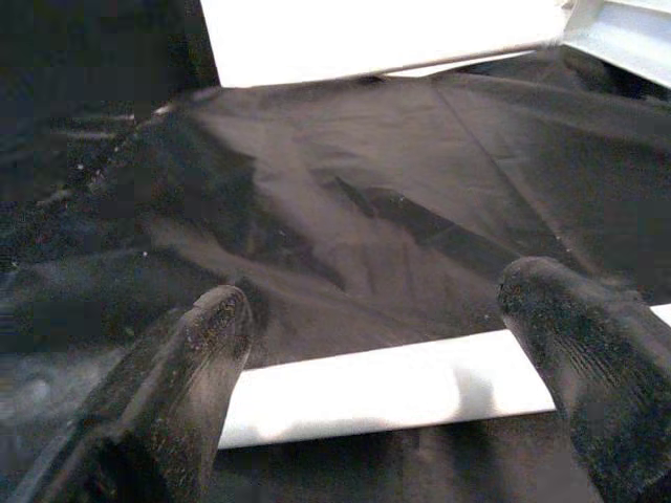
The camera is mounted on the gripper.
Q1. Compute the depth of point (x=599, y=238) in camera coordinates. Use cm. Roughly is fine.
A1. 24 centimeters

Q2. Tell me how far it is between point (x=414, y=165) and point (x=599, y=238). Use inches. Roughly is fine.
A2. 5 inches

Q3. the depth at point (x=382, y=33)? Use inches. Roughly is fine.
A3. 20 inches

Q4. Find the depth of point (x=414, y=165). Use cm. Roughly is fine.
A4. 33 centimeters

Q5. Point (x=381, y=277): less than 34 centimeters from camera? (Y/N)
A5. Y

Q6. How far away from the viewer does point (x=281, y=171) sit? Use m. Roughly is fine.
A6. 0.33 meters

